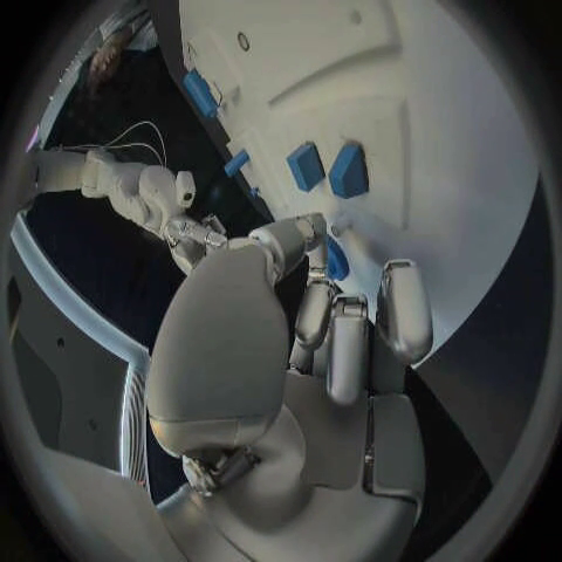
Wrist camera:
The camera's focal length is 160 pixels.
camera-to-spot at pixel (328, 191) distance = 4 inches
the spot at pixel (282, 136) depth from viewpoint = 4 inches
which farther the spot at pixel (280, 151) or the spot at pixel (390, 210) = The spot at pixel (280, 151)
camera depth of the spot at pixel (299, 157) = 3 inches
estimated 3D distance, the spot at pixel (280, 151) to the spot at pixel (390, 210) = 4 inches
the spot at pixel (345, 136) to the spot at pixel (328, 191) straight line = 2 inches
